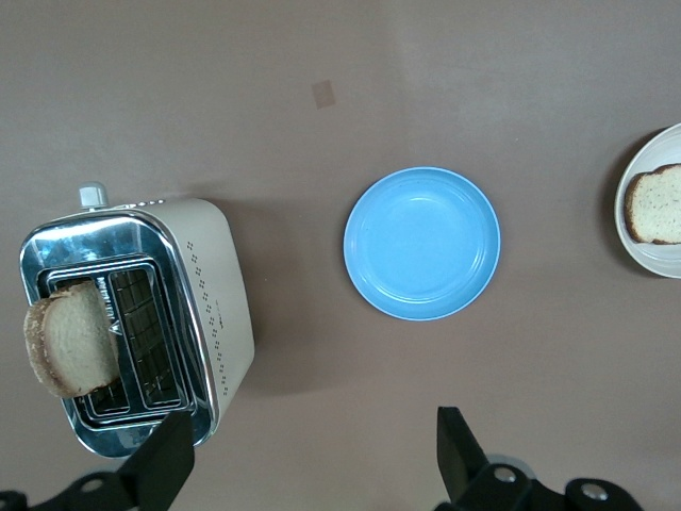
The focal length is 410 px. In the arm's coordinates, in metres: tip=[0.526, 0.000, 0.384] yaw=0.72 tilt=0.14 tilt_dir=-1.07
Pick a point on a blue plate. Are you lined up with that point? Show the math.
Blue plate: pixel (421, 245)
Going straight down, the gripper lands at: (344, 243)
Offset right in the image ≈ 0.101 m
Offset up in the image ≈ -0.006 m
Image right, in the arm's axes = (cos(yaw), sin(yaw)) = (cos(0.72), sin(0.72)) = (0.752, 0.659)
Image up, in the arm's axes = (-sin(yaw), cos(yaw)) = (-0.659, 0.752)
Move = offset right * image right + offset up * image up = 0.101 * (0.752, 0.659) + (-0.006) * (-0.659, 0.752) = (0.080, 0.062) m
Goal = tip + move = (0.526, 0.000) + (0.080, 0.062) = (0.606, 0.062) m
Distance to move = sqrt(0.080^2 + 0.062^2) = 0.101 m
Lined up (within 0.02 m)? 0.101 >= 0.02, so no
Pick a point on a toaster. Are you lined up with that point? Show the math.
Toaster: pixel (160, 260)
Going straight down, the gripper lands at: (344, 243)
Offset right in the image ≈ -0.163 m
Offset up in the image ≈ 0.016 m (as if seen from straight overhead; perspective puts the point's pixel below the landing spot)
Image right, in the arm's axes = (cos(yaw), sin(yaw)) = (cos(0.72), sin(0.72)) = (0.752, 0.659)
Image up, in the arm's axes = (-sin(yaw), cos(yaw)) = (-0.659, 0.752)
Move = offset right * image right + offset up * image up = -0.163 * (0.752, 0.659) + 0.016 * (-0.659, 0.752) = (-0.133, -0.095) m
Goal = tip + move = (0.526, 0.000) + (-0.133, -0.095) = (0.393, -0.095) m
Distance to move = sqrt((-0.133)^2 + (-0.095)^2) = 0.163 m
Lined up (within 0.02 m)? 0.163 >= 0.02, so no
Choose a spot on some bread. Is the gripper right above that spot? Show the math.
Bread: pixel (69, 340)
Going straight down, the gripper lands at: (344, 243)
Offset right in the image ≈ -0.243 m
Offset up in the image ≈ -0.051 m
Image right, in the arm's axes = (cos(yaw), sin(yaw)) = (cos(0.72), sin(0.72)) = (0.752, 0.659)
Image up, in the arm's axes = (-sin(yaw), cos(yaw)) = (-0.659, 0.752)
Move = offset right * image right + offset up * image up = -0.243 * (0.752, 0.659) + (-0.051) * (-0.659, 0.752) = (-0.149, -0.198) m
Goal = tip + move = (0.526, 0.000) + (-0.149, -0.198) = (0.377, -0.198) m
Distance to move = sqrt((-0.149)^2 + (-0.198)^2) = 0.248 m
Lined up (within 0.02 m)? 0.248 >= 0.02, so no
